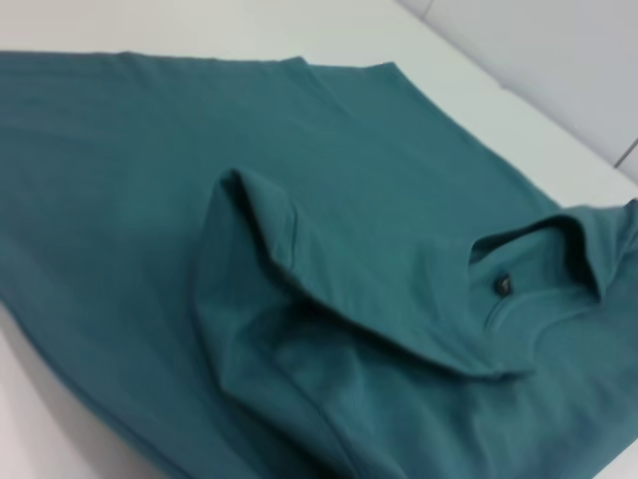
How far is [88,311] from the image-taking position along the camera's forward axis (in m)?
0.267

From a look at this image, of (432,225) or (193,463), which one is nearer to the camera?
(193,463)

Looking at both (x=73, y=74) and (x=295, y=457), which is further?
(x=73, y=74)

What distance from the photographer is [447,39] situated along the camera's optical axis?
95.6cm

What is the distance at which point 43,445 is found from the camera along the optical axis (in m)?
0.215

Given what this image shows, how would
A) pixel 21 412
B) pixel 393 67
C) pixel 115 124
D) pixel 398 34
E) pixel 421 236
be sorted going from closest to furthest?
pixel 21 412, pixel 115 124, pixel 421 236, pixel 393 67, pixel 398 34

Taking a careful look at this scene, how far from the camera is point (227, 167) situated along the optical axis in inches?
15.70

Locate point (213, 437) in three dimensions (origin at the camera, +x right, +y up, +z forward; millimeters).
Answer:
(-40, -79, 250)

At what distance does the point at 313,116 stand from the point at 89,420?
0.346 metres

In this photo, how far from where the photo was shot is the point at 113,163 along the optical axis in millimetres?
349

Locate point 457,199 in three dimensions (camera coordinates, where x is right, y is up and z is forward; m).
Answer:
(0.122, 0.038, 0.515)

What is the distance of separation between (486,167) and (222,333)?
0.398 m

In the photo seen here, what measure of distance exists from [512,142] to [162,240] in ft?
1.693

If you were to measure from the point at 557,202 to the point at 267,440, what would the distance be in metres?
0.463

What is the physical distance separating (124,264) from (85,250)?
1.9cm

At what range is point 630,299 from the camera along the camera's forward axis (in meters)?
0.474

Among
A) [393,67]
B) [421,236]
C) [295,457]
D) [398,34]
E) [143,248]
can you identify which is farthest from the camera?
[398,34]

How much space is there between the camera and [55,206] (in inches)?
11.93

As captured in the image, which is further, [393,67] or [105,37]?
[393,67]

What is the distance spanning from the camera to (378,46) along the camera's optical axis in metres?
0.764

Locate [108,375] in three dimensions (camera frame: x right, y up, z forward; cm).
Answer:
(-8.3, -5.4, 24.8)

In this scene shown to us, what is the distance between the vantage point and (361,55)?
2.327ft

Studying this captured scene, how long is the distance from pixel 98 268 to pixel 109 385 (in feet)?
0.209
